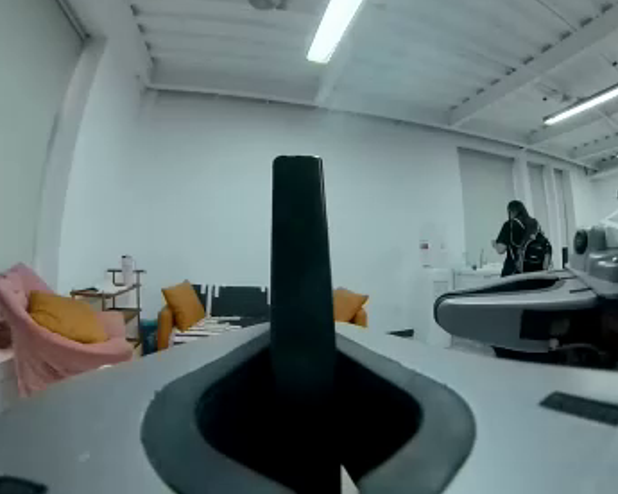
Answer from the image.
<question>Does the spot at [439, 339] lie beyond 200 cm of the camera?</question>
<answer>yep</answer>
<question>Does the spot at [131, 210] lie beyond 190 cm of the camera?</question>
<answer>yep</answer>
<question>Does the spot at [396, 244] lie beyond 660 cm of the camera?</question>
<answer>nope</answer>
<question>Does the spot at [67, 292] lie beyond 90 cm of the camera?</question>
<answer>yep</answer>
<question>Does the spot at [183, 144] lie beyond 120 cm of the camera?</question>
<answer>yep</answer>
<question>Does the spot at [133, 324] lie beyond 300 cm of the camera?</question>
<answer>nope</answer>
